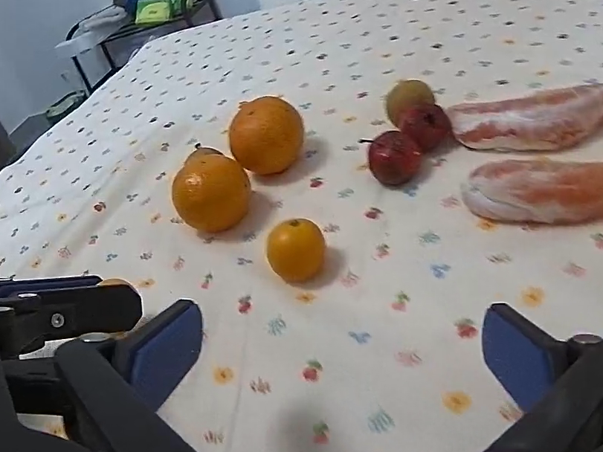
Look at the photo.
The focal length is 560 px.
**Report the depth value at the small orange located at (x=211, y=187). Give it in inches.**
10.1 inches

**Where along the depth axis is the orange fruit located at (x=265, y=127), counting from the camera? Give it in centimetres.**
28.1 centimetres

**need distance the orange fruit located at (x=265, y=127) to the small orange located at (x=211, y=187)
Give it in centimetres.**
4.5 centimetres

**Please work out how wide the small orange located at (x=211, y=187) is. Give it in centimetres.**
3.9 centimetres

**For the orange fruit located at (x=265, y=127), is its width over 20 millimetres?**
Yes

